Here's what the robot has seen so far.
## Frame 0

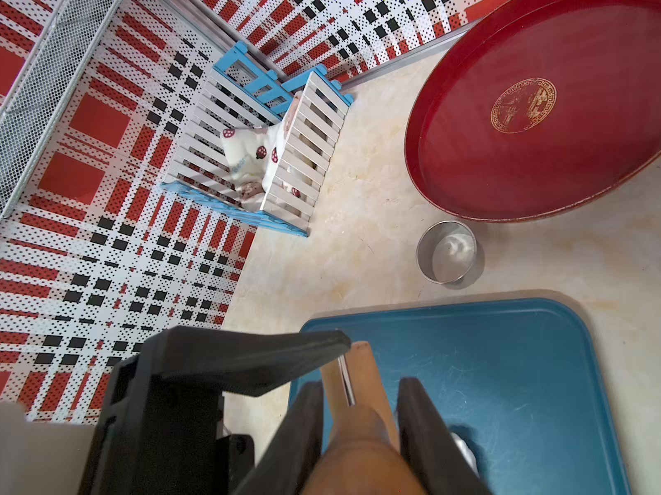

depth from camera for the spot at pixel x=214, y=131 693 mm
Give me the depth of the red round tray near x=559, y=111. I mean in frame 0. 283 mm
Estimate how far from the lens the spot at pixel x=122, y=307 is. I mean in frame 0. 630 mm
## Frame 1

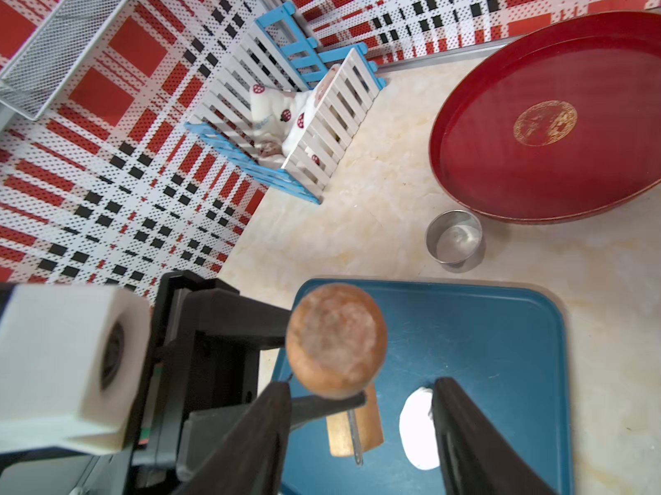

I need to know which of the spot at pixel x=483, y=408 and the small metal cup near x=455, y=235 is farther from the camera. The small metal cup near x=455, y=235
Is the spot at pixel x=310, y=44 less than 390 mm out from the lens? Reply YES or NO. NO
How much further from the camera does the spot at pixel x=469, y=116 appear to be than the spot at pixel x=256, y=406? 343 mm
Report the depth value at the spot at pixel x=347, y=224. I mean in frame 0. 489 mm
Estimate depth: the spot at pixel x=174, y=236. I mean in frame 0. 674 mm
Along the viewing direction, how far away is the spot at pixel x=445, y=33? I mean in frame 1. 546 mm
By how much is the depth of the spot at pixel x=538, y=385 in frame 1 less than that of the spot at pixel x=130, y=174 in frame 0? 362 mm
